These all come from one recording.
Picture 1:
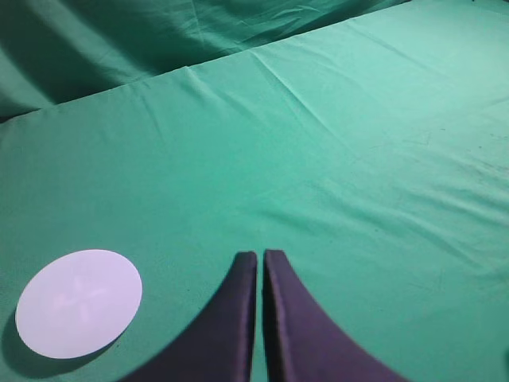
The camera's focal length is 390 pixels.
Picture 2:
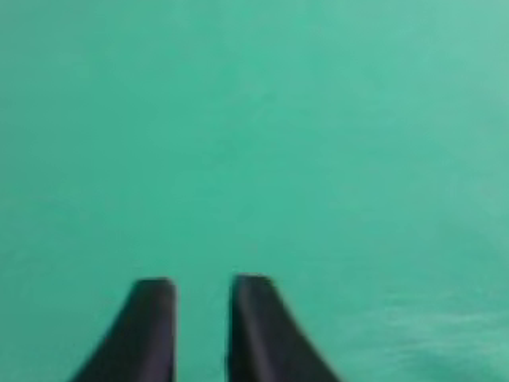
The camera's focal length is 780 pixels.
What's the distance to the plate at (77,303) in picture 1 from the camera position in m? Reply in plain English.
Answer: The depth of the plate at (77,303) in picture 1 is 0.392 m.
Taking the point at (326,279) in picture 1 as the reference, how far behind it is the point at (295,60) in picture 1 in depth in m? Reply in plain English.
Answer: The camera's distance to the point at (295,60) in picture 1 is greater than its distance to the point at (326,279) in picture 1 by 0.320 m.
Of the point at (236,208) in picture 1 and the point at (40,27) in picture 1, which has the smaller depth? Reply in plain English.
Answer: Between the point at (236,208) in picture 1 and the point at (40,27) in picture 1, the one closer to the camera is the point at (236,208) in picture 1.
